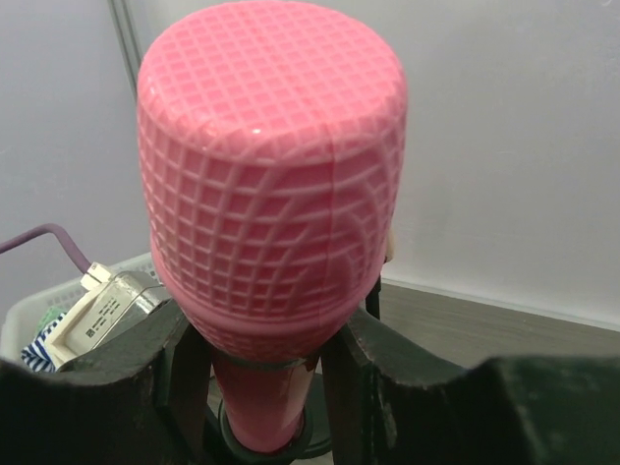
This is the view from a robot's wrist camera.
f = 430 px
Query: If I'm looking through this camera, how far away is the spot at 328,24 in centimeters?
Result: approximately 7.5 cm
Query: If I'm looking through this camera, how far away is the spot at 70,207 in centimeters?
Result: approximately 77.0 cm
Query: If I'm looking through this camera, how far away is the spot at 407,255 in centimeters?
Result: approximately 72.5 cm
